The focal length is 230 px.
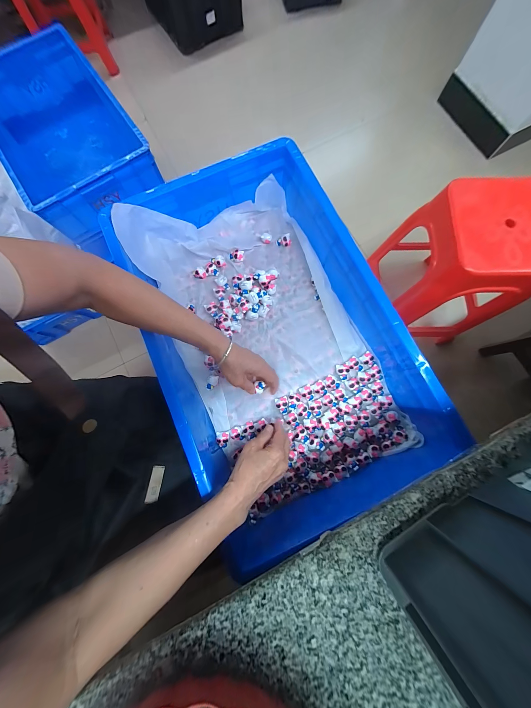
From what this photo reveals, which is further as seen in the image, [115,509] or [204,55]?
[204,55]

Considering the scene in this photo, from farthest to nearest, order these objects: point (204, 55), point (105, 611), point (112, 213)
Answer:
point (204, 55), point (112, 213), point (105, 611)

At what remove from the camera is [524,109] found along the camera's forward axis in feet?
3.268

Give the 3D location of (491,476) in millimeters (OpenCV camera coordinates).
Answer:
(228, 124, 229)

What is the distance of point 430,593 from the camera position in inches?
6.65

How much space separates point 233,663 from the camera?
0.202 meters

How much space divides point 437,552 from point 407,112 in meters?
2.046

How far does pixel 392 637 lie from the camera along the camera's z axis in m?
0.205

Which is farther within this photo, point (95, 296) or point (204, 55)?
point (204, 55)

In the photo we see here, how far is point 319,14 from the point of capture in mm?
1366

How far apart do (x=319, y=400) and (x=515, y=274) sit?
1.893 feet

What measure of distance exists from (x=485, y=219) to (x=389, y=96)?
1.401 meters

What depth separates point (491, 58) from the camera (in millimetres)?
979

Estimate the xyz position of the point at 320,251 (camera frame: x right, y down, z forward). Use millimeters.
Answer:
(117, -218, 484)

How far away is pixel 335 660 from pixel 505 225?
87.2 cm

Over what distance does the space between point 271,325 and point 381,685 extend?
475 mm

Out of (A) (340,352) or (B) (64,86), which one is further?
(B) (64,86)

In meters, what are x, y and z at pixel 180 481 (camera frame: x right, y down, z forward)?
(-0.164, 0.244, 0.435)

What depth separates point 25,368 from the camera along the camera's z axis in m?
0.211

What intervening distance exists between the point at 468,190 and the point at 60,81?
1524 millimetres

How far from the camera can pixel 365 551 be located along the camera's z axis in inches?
8.61

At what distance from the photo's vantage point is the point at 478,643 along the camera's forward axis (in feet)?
0.434

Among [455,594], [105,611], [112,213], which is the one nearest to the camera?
[455,594]
